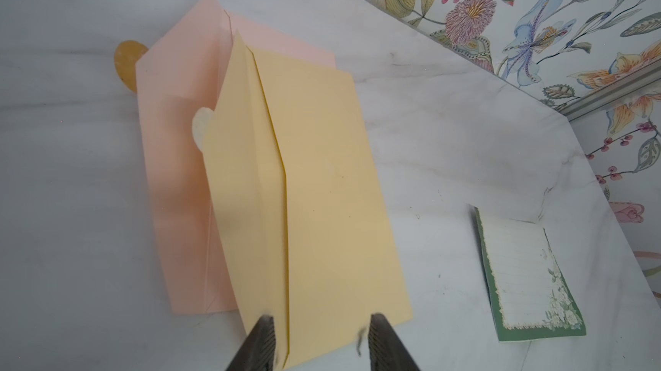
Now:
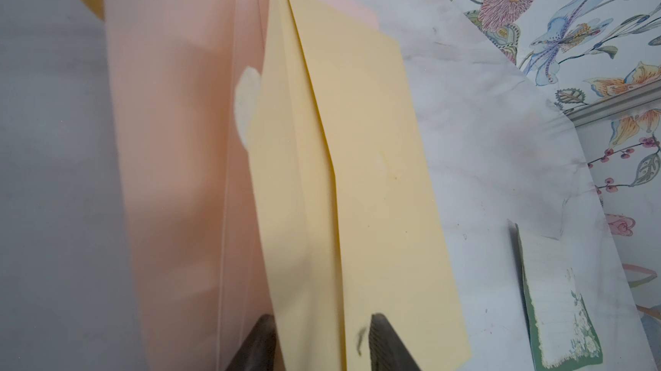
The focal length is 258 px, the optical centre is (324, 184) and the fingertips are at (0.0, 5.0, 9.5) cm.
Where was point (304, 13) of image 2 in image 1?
[266, 66]
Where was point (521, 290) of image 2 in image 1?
[481, 262]
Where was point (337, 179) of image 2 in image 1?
[287, 180]
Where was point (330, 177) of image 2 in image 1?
[283, 180]
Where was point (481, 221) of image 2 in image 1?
[437, 205]
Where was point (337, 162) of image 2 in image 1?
[288, 169]
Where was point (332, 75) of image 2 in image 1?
[290, 102]
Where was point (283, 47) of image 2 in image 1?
[249, 92]
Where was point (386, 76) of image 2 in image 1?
[339, 98]
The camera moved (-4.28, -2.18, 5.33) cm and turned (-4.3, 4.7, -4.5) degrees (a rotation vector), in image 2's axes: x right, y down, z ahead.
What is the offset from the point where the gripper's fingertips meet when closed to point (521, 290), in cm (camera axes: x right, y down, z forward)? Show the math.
Same point in image 1: (481, 262)
Lens distortion: small
Corrected for the turn = (481, 262) rotated by (4.3, -4.7, 4.5) degrees = (445, 249)
Disparity in x = 445 - 521 = -76 px
Pixels from centre = 445 - 324 = 121 px
Depth = (focal length · move right - pixels from centre · move ahead) / disparity = (258 · (-4.28) - 121 · 5.33) / (-76) = (-1104.24 - 644.93) / (-76) = -1749.17 / (-76) = 23.0 cm
Right of the camera ≈ 17.7 cm
Down from the camera ≈ 8.8 cm
From the fingertips = (right, down, depth) - fingertips = (17.7, 8.8, 23.0) - (0.0, 5.0, 9.5) = (17.7, 3.8, 13.5) cm
Would the fingertips close on that exact spot? no
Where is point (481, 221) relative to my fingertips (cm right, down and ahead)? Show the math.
Same point in image 1: (437, 205)
Lens distortion: small
Corrected for the turn = (437, 205) rotated by (4.3, -4.7, 4.5) degrees = (411, 193)
Disparity in x = 411 - 481 = -70 px
Pixels from centre = 411 - 324 = 87 px
Depth = (focal length · move right - pixels from centre · move ahead) / disparity = (258 · (-4.28) - 87 · 5.33) / (-70) = (-1104.24 - 463.71) / (-70) = -1567.95 / (-70) = 22.4 cm
Right of the camera ≈ 13.7 cm
Down from the camera ≈ 3.0 cm
From the fingertips = (right, down, depth) - fingertips = (13.7, 3.0, 22.4) - (0.0, 5.0, 9.5) = (13.7, -2.0, 12.9) cm
Would the fingertips close on that exact spot? no
